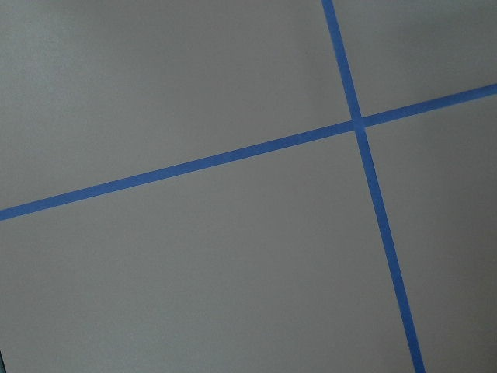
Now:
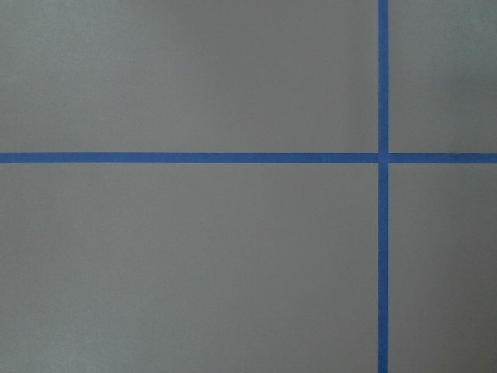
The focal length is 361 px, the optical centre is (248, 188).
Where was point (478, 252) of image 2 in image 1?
[475, 192]
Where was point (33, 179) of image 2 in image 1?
[22, 231]
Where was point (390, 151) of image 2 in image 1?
[363, 115]
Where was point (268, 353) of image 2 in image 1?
[294, 344]
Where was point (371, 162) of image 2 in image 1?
[347, 130]
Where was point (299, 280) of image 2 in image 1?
[306, 264]
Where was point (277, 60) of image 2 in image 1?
[229, 54]
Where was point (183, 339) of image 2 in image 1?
[208, 350]
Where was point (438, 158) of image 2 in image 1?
[412, 109]
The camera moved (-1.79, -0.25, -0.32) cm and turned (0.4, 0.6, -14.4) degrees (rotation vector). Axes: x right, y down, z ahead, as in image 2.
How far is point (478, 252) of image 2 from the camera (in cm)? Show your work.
In image 1: (475, 192)
Lens distortion: small
Without the rotation = (475, 192) rotated by (-0.4, -0.6, 14.4) degrees = (462, 250)
Shift in x = 462 - 478 = -16 px
Pixels from centre = 462 - 248 = 214 px
Depth = (focal length * move right - pixels from centre * move ahead) / shift = (361 * (-1.79) - 214 * (-0.32)) / (-16) = (-646.19 - (-68.48)) / (-16) = -577.71 / (-16) = 36.1 cm
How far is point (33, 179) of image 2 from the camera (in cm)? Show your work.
In image 1: (22, 231)
Lens distortion: small
Without the rotation = (22, 231) rotated by (-0.4, -0.6, 14.4) degrees = (13, 175)
Shift in x = 13 - 33 = -20 px
Pixels from centre = 13 - 248 = -235 px
Depth = (focal length * move right - pixels from centre * move ahead) / shift = (361 * (-1.79) - (-235) * (-0.32)) / (-20) = (-646.19 - 75.2) / (-20) = -721.39 / (-20) = 36.1 cm
